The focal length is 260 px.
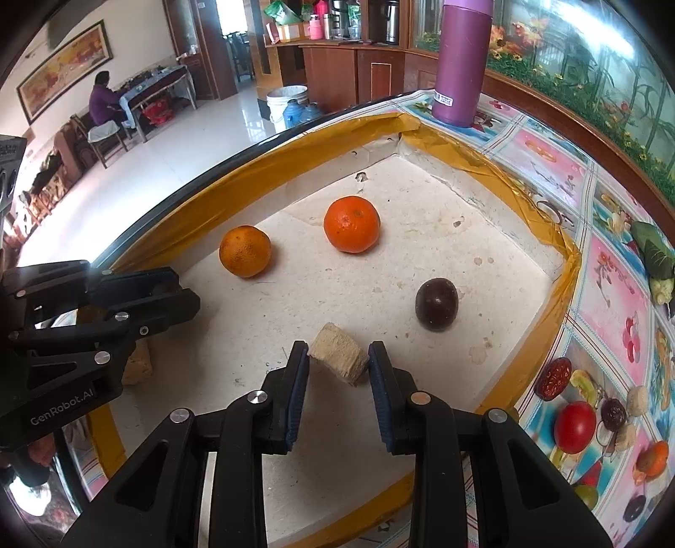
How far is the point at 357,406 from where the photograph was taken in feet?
0.387

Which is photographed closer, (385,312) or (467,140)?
(385,312)

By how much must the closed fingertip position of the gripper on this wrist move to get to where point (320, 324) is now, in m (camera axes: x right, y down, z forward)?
(-0.009, -0.013, 0.013)

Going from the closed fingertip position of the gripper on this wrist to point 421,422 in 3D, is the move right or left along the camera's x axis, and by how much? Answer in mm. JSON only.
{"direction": "right", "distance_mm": 26}

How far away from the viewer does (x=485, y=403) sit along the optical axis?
95mm

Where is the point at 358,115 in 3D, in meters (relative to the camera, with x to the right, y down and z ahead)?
(0.028, -0.202, 0.267)

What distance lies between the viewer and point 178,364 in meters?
0.131

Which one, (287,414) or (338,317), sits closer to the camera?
(287,414)

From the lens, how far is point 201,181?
222 millimetres

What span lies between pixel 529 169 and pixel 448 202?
0.545 ft

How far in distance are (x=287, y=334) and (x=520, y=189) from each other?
182 millimetres

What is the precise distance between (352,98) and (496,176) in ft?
4.343

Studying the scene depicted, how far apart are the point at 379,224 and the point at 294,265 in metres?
0.059

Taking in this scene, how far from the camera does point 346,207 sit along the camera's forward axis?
0.149 metres

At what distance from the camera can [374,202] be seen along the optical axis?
0.611 ft

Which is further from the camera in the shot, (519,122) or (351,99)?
(351,99)

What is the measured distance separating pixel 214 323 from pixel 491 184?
212 mm

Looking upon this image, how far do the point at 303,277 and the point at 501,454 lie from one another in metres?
0.138

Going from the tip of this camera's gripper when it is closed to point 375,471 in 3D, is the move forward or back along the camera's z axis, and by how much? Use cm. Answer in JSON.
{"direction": "back", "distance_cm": 3.0}

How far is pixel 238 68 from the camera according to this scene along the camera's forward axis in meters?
2.877

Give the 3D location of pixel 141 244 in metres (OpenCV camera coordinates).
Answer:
(-0.123, -0.024, 0.131)

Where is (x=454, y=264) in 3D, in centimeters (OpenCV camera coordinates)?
(7.8, -1.1, 15.6)

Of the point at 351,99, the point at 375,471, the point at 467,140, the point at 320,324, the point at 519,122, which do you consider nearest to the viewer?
the point at 375,471

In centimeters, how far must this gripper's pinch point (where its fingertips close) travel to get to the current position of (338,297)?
3.4

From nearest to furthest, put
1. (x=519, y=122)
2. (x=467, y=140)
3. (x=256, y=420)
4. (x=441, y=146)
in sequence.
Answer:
(x=256, y=420) < (x=441, y=146) < (x=467, y=140) < (x=519, y=122)

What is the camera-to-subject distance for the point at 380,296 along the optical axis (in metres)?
0.149

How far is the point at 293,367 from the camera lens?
9.7cm
